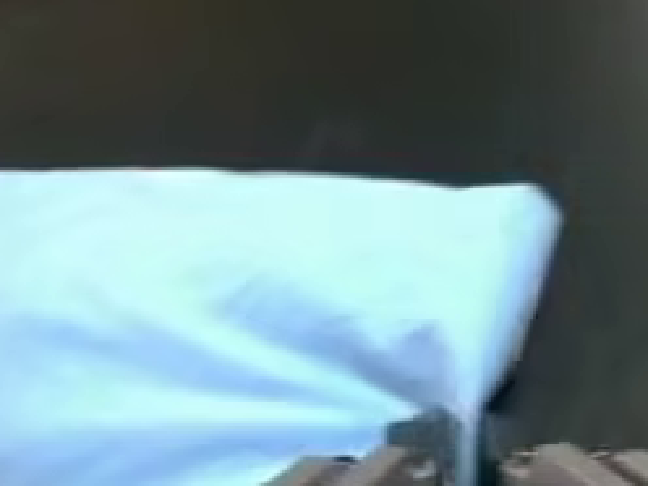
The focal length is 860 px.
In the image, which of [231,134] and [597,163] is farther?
[231,134]

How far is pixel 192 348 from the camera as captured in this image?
0.264 m

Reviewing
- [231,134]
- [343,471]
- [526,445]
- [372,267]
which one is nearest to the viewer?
[343,471]

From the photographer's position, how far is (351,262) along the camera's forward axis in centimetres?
27.0

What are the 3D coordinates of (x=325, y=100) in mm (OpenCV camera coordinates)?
(1, -67, 403)

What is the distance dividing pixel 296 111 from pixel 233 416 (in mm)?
183

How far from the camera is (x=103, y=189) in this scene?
1.149ft

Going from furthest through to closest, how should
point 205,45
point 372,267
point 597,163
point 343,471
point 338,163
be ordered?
point 205,45 > point 338,163 > point 597,163 > point 372,267 > point 343,471

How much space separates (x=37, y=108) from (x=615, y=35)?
1.022 feet

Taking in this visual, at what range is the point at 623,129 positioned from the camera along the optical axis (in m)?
0.319

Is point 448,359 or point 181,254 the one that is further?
point 181,254

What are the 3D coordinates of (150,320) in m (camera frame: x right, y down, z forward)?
(-0.053, 0.024, 0.275)

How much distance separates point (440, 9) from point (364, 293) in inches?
8.93

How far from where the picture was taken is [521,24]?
398 mm

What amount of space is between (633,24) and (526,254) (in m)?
0.166

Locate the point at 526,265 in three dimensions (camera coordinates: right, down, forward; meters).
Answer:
(0.062, 0.007, 0.258)

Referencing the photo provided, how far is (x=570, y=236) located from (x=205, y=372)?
5.06 inches

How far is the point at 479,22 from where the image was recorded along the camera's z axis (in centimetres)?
41.2

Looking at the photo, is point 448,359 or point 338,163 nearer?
point 448,359

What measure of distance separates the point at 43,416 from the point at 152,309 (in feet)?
0.145

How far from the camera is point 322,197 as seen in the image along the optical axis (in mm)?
306

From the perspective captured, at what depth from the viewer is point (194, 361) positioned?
0.857 feet

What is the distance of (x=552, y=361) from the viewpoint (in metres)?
0.252
